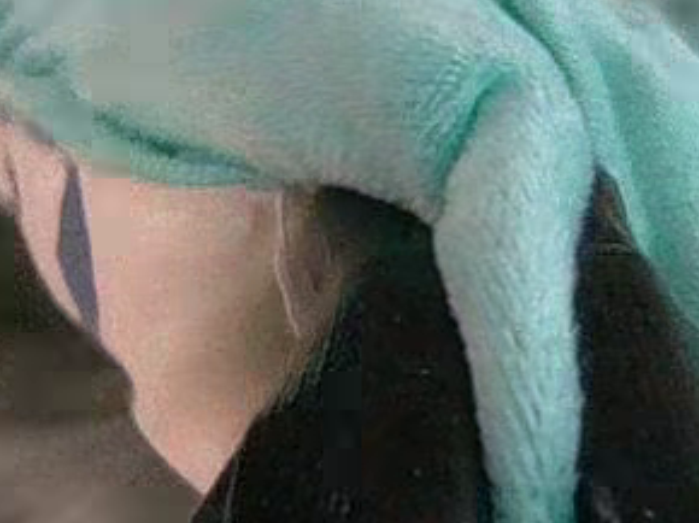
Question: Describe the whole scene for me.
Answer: A soft mint green cloth is bunched across the top, with a narrow sleeve-like part hanging down on the right. Below it there's a smooth pinkish-beige item on the left and something black with small pale specks in the middle and right. The image is blurry and blocky, so fine details are hard to make out.

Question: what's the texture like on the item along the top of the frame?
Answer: It looks soft and fuzzy, with a short plush nap.

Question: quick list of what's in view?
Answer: Mint green cloth, pinkish-beige item, black surface

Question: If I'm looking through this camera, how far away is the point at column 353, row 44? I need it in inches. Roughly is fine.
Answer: 3 inches.

